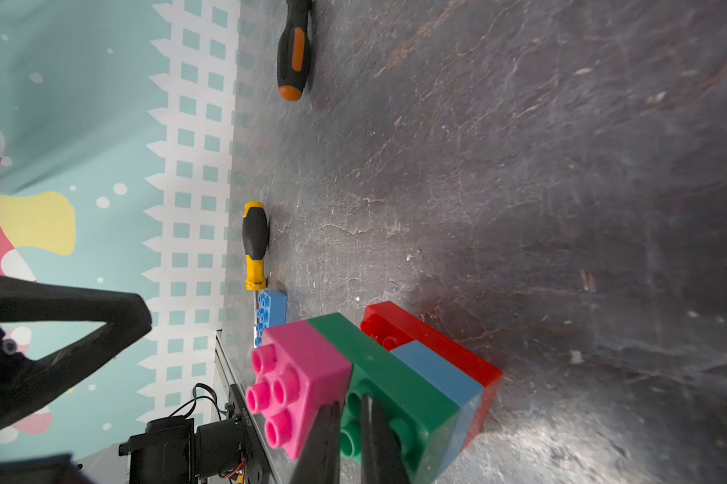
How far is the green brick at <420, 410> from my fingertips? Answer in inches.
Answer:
1.0
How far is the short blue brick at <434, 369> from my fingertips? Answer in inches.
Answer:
1.4
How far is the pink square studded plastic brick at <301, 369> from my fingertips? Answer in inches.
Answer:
1.0
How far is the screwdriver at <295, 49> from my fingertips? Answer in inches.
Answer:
12.0
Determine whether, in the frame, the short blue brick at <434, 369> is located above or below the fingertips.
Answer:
above
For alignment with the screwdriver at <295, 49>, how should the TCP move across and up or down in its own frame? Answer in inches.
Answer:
2.0 left, 5.0 up
